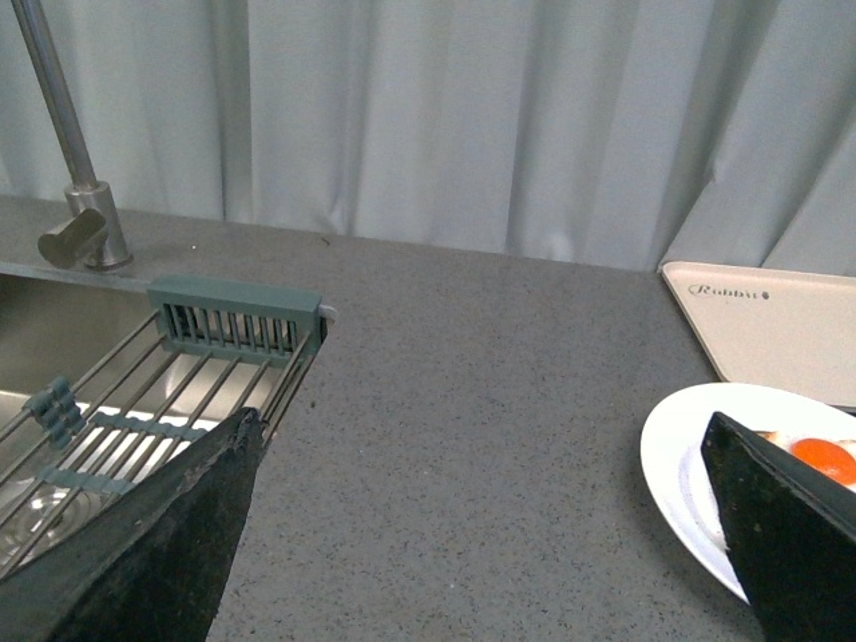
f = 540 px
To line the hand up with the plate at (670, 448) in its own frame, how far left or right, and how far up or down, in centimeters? Move the gripper 17.4 cm to the right and 21.3 cm down.
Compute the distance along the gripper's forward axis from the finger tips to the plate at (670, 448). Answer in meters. 0.223 m along the approach axis.
